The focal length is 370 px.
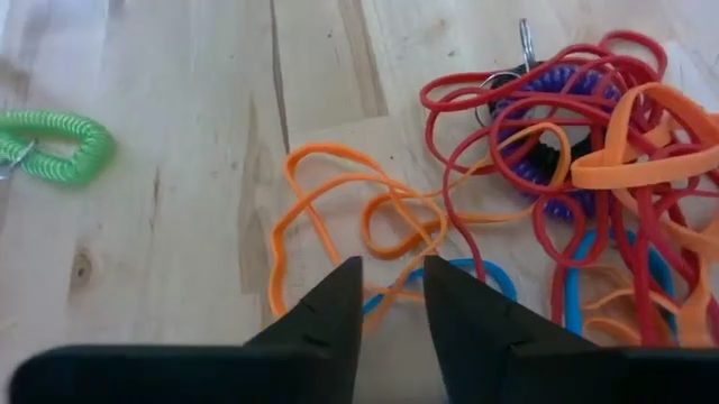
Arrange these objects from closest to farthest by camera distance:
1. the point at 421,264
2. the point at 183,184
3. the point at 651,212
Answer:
the point at 651,212, the point at 421,264, the point at 183,184

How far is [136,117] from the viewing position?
16.2cm

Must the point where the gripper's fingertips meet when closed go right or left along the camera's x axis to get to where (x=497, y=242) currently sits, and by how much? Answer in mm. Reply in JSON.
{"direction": "right", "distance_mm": 38}

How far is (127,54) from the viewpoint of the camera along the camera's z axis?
0.178 m

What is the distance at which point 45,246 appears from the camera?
0.141 meters

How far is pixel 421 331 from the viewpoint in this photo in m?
0.120

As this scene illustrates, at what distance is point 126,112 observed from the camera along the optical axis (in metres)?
0.164

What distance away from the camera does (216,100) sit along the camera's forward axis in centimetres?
16.3

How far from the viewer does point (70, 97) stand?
6.68 inches

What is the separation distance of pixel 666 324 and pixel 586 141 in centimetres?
6.0

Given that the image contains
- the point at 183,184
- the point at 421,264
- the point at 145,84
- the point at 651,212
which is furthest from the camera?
the point at 145,84

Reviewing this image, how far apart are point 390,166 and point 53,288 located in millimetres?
135

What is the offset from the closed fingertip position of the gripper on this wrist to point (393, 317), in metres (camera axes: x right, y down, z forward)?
(0.000, 0.018, 0.012)

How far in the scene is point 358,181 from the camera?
0.143 meters

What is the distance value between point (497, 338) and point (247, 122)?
0.133 m

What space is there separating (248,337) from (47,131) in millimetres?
128

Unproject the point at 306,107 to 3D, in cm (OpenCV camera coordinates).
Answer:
(-2.5, -4.3, 15.8)

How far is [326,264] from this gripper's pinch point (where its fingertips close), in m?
0.032

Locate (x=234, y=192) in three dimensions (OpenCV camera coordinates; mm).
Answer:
(-51, -5, 145)

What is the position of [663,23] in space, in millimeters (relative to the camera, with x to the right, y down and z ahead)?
(136, -83, 163)

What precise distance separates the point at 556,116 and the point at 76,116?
191mm

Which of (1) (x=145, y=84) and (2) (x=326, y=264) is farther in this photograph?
(1) (x=145, y=84)

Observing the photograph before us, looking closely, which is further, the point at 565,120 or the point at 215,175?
the point at 215,175

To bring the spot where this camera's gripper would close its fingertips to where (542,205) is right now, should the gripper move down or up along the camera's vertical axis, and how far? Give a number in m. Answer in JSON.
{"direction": "up", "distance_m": 0.019}

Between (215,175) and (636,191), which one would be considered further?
(215,175)

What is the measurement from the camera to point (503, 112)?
0.394ft

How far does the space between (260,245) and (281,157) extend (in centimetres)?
3.7
